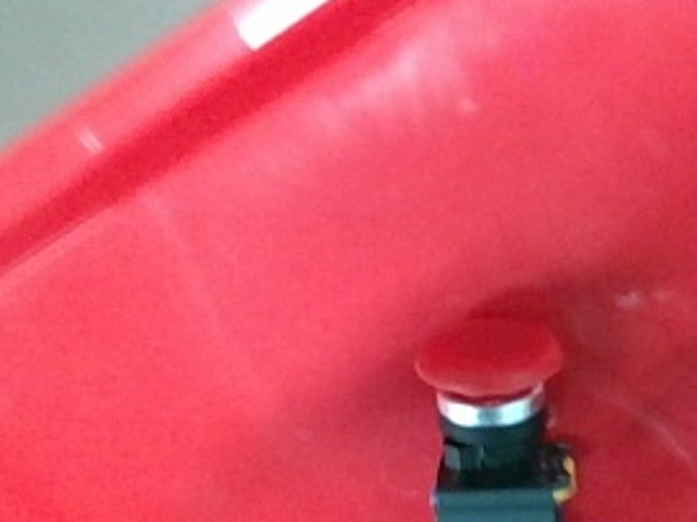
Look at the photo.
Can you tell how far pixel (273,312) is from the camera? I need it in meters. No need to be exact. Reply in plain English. The distance from the camera to pixel (273,312) comes out to 0.29 m.
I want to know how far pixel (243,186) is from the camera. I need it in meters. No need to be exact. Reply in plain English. The camera sees pixel (243,186) at a depth of 0.28 m.
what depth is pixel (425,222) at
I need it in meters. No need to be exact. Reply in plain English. From where the picture was taken, pixel (425,222) is about 0.28 m away.
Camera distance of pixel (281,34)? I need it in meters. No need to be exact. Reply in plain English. The camera sees pixel (281,34) at a depth of 0.25 m.
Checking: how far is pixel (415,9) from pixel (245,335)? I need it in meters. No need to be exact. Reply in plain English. The Euclidean distance from pixel (415,9) to pixel (245,335) measures 0.10 m.
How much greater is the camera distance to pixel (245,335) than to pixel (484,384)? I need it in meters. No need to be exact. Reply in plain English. Along the optical axis, pixel (245,335) is offset behind pixel (484,384) by 0.05 m.
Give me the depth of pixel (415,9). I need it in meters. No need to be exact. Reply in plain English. The depth of pixel (415,9) is 0.26 m.
